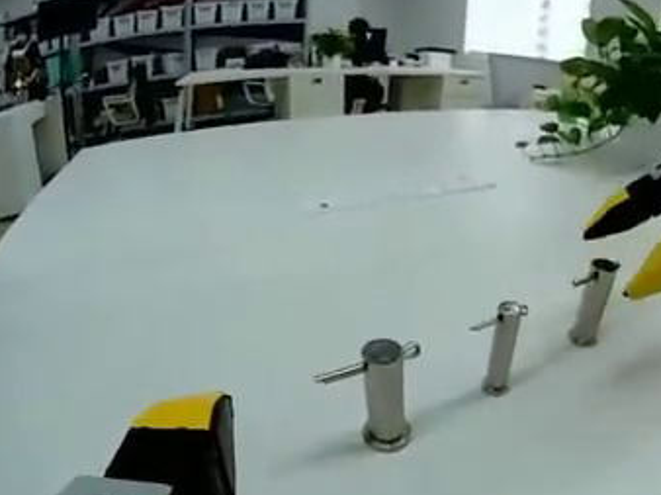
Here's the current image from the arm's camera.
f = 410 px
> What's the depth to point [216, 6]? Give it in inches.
I'd estimate 172.0 in.
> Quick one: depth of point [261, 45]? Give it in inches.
Maybe 185.6 in.
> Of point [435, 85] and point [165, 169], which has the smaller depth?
Point [165, 169] is nearer the lens.
